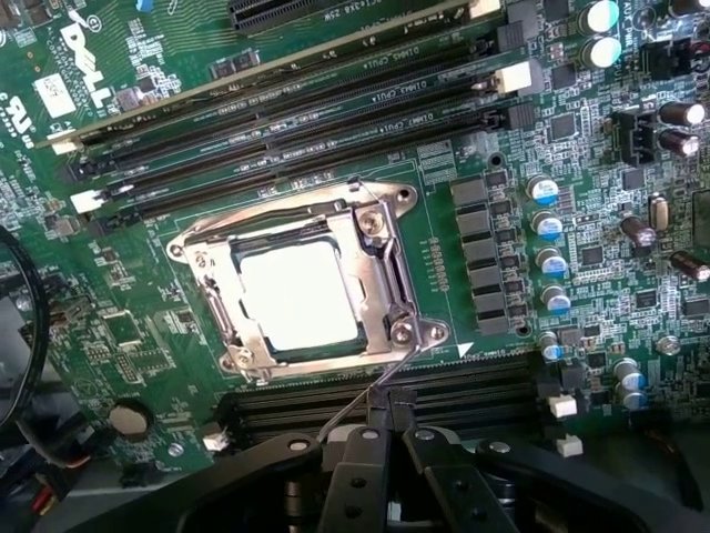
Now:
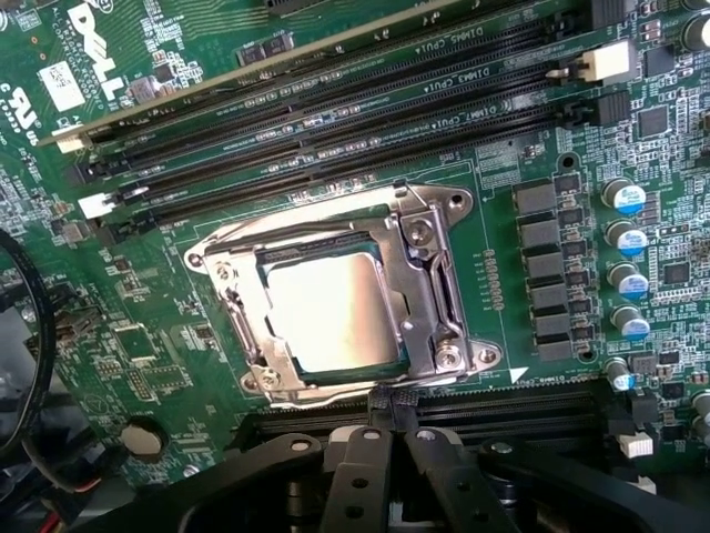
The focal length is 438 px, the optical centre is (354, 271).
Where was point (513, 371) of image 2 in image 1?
[460, 346]
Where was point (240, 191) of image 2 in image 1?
[215, 188]
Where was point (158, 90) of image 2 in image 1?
[141, 99]
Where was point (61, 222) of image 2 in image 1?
[54, 218]
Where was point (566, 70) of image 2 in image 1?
[485, 84]
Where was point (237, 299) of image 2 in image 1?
[215, 285]
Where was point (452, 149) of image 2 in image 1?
[398, 150]
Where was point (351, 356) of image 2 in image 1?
[316, 336]
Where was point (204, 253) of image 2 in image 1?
[184, 244]
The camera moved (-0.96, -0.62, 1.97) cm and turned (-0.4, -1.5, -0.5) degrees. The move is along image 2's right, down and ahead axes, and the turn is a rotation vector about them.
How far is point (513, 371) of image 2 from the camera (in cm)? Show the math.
Same point in image 1: (460, 346)
Lens distortion: small
With the camera's turn undone = (460, 346) rotated by (0.4, 1.5, 0.5) degrees = (471, 344)
Shift in x = 471 - 513 = -42 px
Pixels from centre = 471 - 354 = 117 px
Depth = (focal length * move right - pixels from centre * move ahead) / shift = (438 * (-0.96) - 117 * 1.97) / (-42) = (-420.48 - 230.49) / (-42) = -650.97 / (-42) = 15.5 cm
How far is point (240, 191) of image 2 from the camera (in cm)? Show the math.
Same point in image 1: (215, 188)
Lens distortion: small
With the camera's turn undone = (215, 188) rotated by (0.4, 1.5, 0.5) degrees = (228, 184)
Shift in x = 228 - 240 = -12 px
Pixels from centre = 228 - 354 = -126 px
Depth = (focal length * move right - pixels from centre * move ahead) / shift = (438 * (-0.96) - (-126) * 1.97) / (-12) = (-420.48 - (-248.22)) / (-12) = -172.26 / (-12) = 14.4 cm
